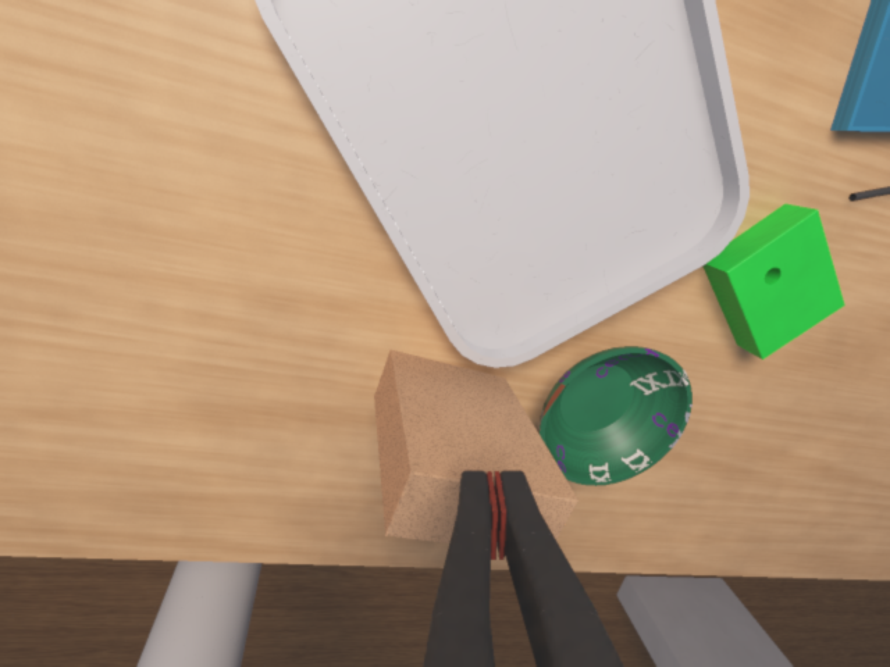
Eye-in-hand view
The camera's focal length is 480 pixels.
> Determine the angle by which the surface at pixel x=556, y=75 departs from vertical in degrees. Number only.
90
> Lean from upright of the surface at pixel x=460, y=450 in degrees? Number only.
0
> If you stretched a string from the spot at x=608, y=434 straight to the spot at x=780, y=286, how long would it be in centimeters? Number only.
15.4
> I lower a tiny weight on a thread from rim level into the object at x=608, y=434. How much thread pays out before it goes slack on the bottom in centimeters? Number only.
3.0
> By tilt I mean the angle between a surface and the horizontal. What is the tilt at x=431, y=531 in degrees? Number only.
0
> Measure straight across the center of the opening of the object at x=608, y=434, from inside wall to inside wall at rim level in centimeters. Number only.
10.4
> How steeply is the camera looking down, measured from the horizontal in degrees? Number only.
64
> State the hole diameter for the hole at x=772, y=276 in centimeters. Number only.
1.2
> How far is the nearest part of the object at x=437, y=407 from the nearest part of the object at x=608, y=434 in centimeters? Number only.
1.9
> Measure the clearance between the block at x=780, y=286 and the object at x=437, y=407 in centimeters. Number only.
15.6
